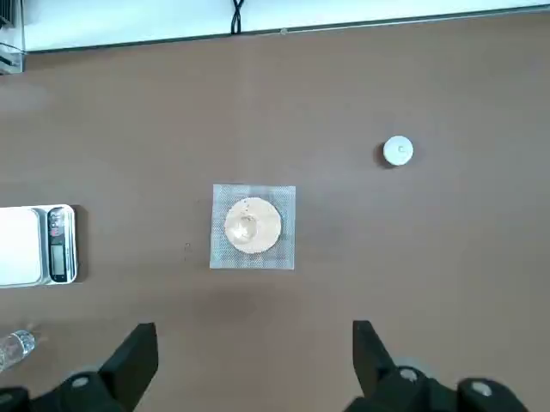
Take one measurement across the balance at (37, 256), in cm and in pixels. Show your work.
True span ≈ 14.3 cm
Edge pixels: (35, 206), (39, 284)
Apparent span = √((39 - 35)² + (284 - 206)²) = 78 px
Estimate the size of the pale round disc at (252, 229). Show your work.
True span ≈ 8.2 cm
Edge pixels: (252, 197), (252, 253)
Apparent span = 253 - 197 = 56 px
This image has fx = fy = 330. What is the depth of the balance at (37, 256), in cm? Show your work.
Depth = focal length × true span / apparent span = 330 × 14.3 / 78 = 60.5 cm
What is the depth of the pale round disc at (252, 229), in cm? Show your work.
Depth = focal length × true span / apparent span = 330 × 8.2 / 56 = 48.3 cm
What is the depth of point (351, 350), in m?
0.61
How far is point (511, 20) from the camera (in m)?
0.61
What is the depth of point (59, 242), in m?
0.61
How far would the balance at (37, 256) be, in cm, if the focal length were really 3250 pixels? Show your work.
Depth = focal length × true span / apparent span = 3250 × 14.3 / 78 = 595.8 cm
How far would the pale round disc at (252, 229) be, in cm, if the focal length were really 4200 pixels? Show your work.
Depth = focal length × true span / apparent span = 4200 × 8.2 / 56 = 615.0 cm
